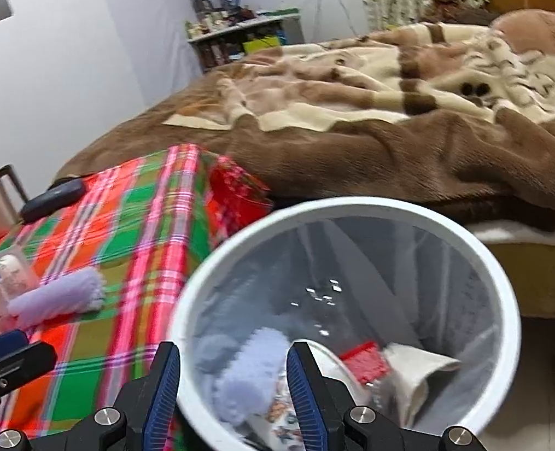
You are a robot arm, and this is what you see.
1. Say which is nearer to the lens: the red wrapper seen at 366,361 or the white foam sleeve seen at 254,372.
The white foam sleeve.
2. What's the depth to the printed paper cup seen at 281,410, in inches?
8.2 inches.
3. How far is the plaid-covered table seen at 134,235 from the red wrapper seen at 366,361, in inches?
10.8 inches.
